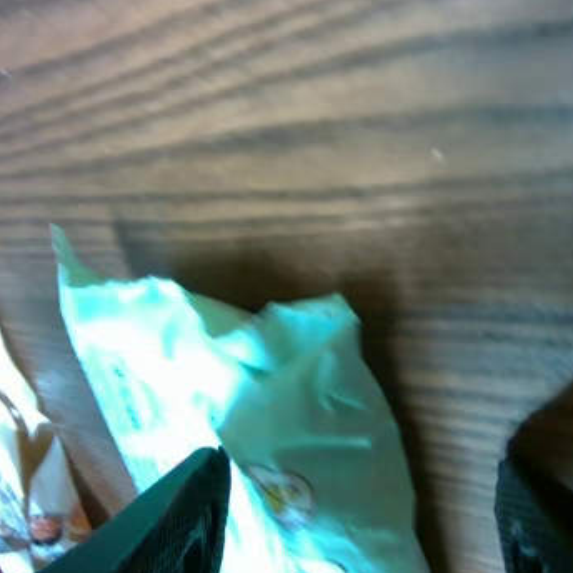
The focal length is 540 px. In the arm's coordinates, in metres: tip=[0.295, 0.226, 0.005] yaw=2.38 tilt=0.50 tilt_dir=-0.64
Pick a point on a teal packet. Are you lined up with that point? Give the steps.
Teal packet: at (210, 375)
Where the gripper would land: (376, 463)
Offset right in the picture ≈ -0.028 m
Offset up in the picture ≈ 0.016 m
Picture right, in the arm's axes = (cos(yaw), sin(yaw)) = (cos(2.38), sin(2.38)) = (-0.724, 0.690)
Picture up, in the arm's axes = (-sin(yaw), cos(yaw)) = (-0.690, -0.724)
Move = offset right × picture right + offset up × picture up = -0.028 × (-0.724, 0.690) + 0.016 × (-0.690, -0.724) = (0.009, -0.031) m
Target = tip + move = (0.295, 0.226) + (0.009, -0.031) = (0.304, 0.195) m
Length of the move = √(0.009² + (-0.031)²) = 0.032 m
Lined up (within 0.02 m)? 0.032 ≥ 0.02, so no
